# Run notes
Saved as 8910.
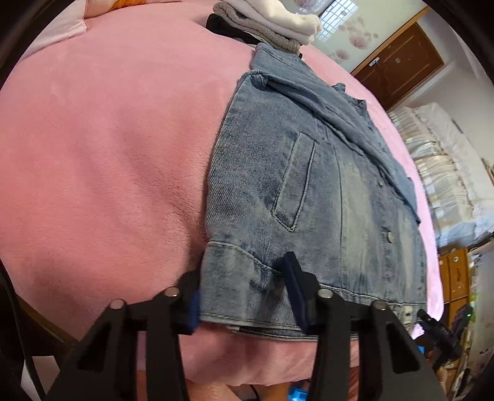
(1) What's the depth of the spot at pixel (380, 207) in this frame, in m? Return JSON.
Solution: {"estimate_m": 0.242}
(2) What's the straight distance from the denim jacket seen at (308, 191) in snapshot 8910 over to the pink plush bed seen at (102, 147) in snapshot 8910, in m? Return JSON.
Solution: {"estimate_m": 0.174}
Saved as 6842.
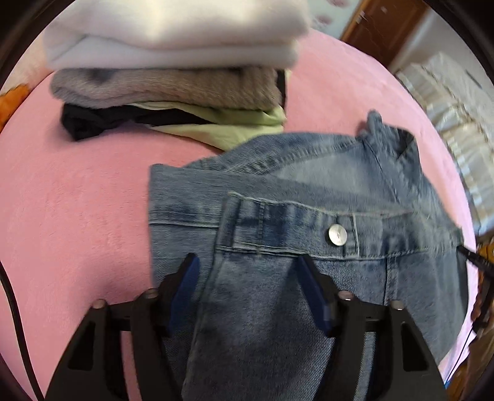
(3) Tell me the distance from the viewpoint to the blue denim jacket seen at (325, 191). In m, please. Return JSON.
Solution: {"estimate_m": 0.148}
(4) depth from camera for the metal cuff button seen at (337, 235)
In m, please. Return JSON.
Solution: {"estimate_m": 0.131}
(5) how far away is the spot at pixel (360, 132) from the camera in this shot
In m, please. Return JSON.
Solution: {"estimate_m": 0.217}
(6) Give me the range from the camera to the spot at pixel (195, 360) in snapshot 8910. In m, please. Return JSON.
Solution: {"estimate_m": 0.084}
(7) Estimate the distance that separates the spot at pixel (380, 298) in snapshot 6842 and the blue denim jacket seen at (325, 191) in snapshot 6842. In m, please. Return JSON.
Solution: {"estimate_m": 0.107}
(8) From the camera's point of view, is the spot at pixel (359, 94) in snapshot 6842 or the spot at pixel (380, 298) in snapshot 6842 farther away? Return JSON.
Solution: {"estimate": "spot at pixel (359, 94) in snapshot 6842"}
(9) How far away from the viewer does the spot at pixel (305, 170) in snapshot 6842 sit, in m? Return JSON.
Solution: {"estimate_m": 0.165}
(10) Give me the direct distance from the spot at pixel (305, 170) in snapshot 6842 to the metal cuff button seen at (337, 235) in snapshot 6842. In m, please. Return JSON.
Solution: {"estimate_m": 0.066}
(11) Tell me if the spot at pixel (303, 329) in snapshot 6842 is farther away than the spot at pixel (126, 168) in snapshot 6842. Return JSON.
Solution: {"estimate": false}
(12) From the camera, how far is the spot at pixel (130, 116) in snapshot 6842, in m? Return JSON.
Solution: {"estimate_m": 0.146}
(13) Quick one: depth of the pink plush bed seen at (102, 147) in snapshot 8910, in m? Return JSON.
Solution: {"estimate_m": 0.099}
